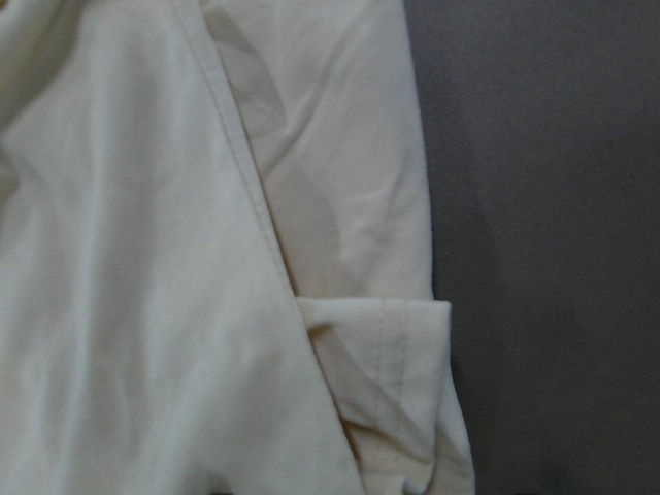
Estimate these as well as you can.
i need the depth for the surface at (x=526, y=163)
14.7 centimeters
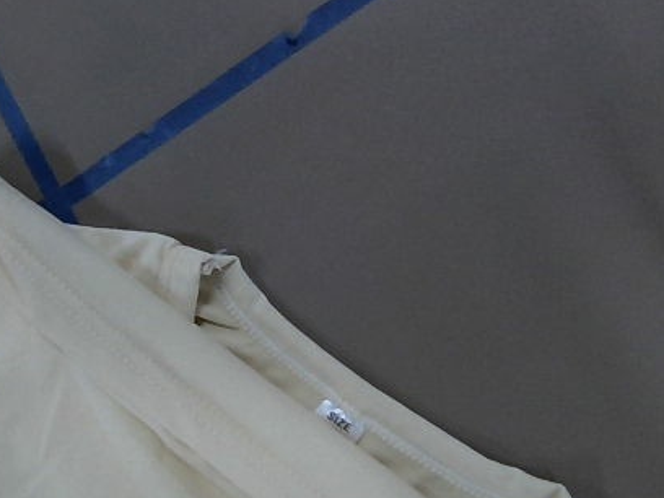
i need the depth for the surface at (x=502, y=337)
28.1 centimeters
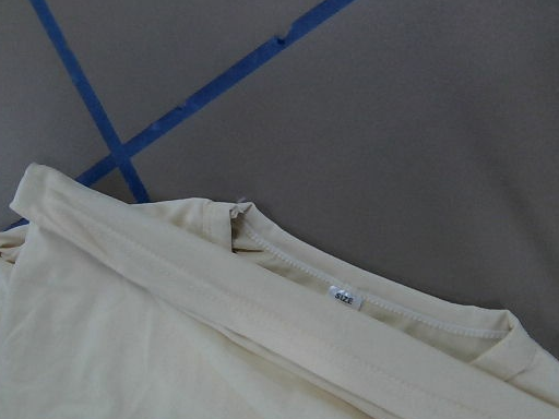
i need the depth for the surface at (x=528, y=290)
25.7 centimeters
